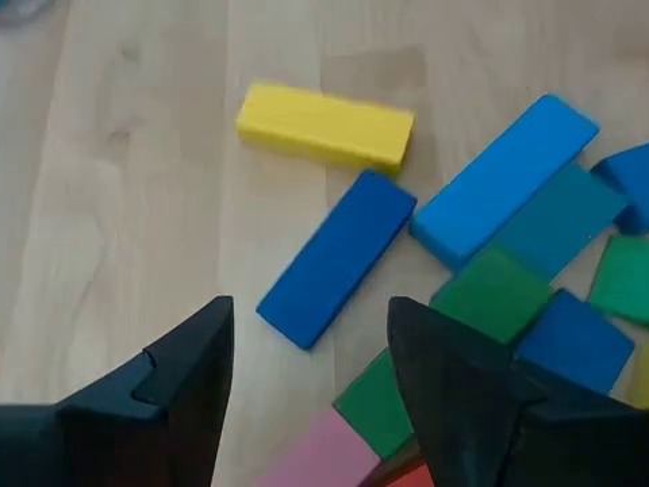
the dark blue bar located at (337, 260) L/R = right
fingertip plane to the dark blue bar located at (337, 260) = 57 mm
